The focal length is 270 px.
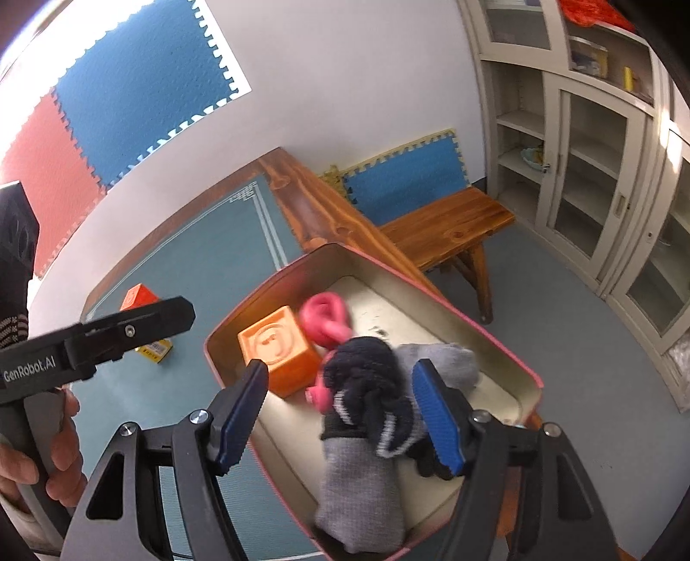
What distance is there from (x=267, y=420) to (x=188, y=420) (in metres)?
0.185

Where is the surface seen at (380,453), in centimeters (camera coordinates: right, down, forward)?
(2.5, 9.8, 14.2)

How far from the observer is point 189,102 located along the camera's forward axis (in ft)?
1.816

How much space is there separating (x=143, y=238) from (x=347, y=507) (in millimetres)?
998

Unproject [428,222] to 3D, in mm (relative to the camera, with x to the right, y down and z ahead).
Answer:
(276, -223, 770)

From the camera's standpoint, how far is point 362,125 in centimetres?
81.6

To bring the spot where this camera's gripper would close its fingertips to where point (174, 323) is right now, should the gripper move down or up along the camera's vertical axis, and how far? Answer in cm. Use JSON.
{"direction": "up", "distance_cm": 2.2}

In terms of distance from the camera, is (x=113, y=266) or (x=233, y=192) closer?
(x=233, y=192)

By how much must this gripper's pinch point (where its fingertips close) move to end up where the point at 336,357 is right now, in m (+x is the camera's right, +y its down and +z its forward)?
(-0.003, 0.007, 0.051)

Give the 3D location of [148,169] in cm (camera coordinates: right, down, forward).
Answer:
(-62.3, -40.7, 62.3)

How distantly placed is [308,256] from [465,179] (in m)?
1.139

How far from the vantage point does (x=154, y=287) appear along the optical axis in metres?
0.481

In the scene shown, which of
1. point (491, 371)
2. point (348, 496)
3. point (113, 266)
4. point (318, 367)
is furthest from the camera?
point (113, 266)

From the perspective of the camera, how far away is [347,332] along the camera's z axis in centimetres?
23.0

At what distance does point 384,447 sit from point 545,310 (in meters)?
1.146

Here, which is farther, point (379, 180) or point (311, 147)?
point (379, 180)

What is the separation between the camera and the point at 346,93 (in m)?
0.713

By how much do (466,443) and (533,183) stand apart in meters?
1.761

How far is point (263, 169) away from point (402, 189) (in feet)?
1.962

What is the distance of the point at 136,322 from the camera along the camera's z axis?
0.312 feet

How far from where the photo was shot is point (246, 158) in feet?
2.456

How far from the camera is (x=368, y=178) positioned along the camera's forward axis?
3.098 ft

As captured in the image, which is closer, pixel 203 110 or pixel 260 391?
pixel 260 391

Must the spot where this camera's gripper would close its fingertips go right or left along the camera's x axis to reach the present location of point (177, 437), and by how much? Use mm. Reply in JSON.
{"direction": "left", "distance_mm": 50}

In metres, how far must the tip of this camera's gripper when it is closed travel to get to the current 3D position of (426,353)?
0.072

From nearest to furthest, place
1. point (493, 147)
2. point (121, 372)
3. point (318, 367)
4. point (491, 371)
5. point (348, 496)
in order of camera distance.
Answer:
1. point (348, 496)
2. point (491, 371)
3. point (318, 367)
4. point (121, 372)
5. point (493, 147)

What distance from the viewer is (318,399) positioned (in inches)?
7.38
